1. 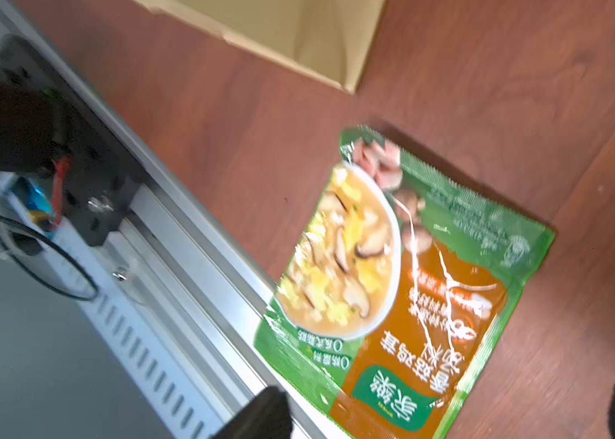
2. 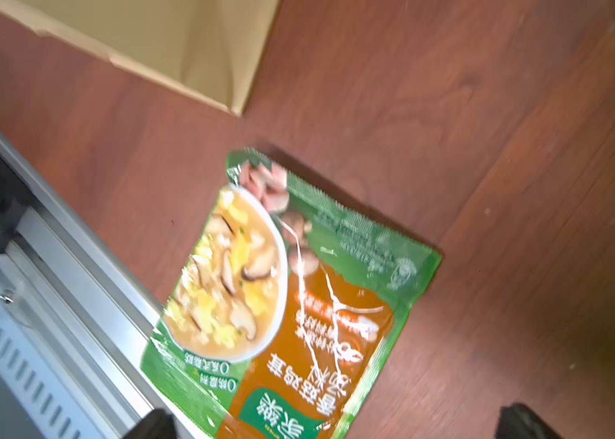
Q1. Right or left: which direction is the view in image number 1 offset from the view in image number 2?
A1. left

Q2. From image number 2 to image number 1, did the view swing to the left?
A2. yes

